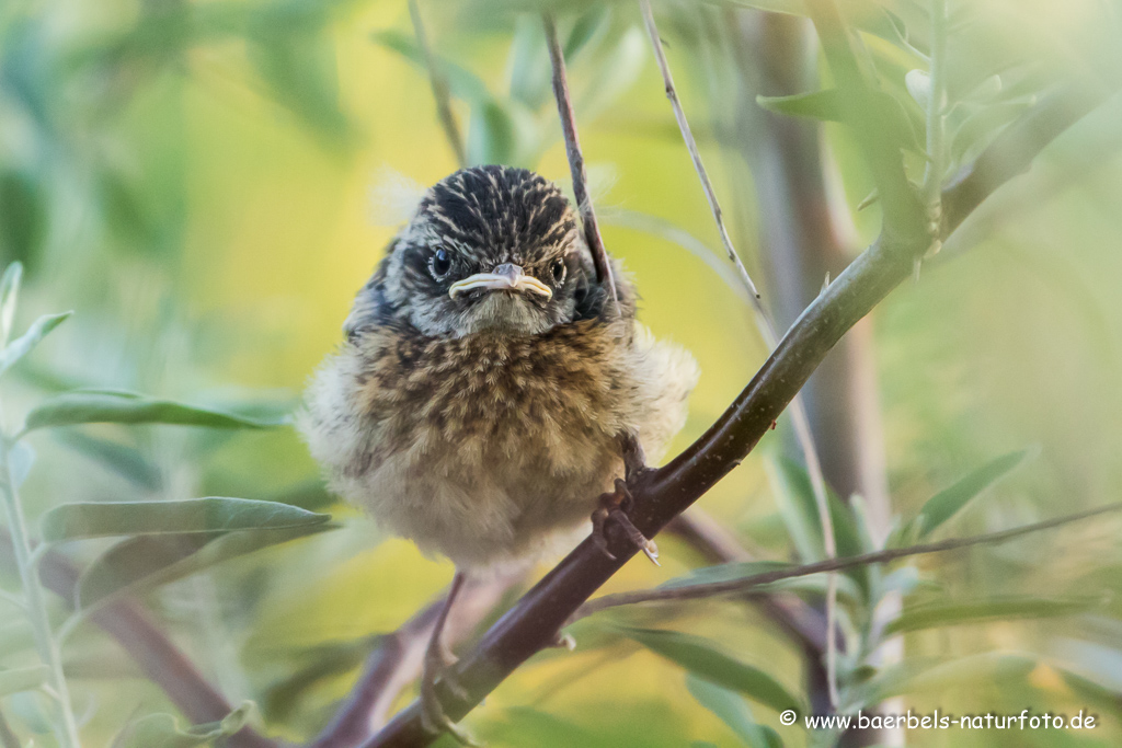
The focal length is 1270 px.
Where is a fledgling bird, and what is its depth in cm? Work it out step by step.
Location: (489, 381)
Edge pixels: (426, 722), (534, 175)
Apparent size = √((534 − 426)² + (722 − 175)²) = 558 px
Real size ≈ 10.9 cm
Depth = focal length × real size / apparent size = 1270 × 10.9 / 558 = 24.8 cm
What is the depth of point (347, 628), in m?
0.28
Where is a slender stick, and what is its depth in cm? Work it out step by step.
Location: (577, 159)
Edge pixels: (545, 13), (616, 310)
Apparent size = √((616 − 545)² + (310 − 13)²) = 305 px
Real size ≈ 5.0 cm
Depth = focal length × real size / apparent size = 1270 × 5.0 / 305 = 20.8 cm
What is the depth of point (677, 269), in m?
0.28
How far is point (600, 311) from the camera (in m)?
0.25
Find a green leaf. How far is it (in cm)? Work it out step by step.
Location: (171, 518)
Edge pixels: (41, 522), (330, 516)
Apparent size = √((330 − 41)² + (522 − 516)²) = 289 px
Real size ≈ 4.3 cm
Depth = focal length × real size / apparent size = 1270 × 4.3 / 289 = 18.9 cm
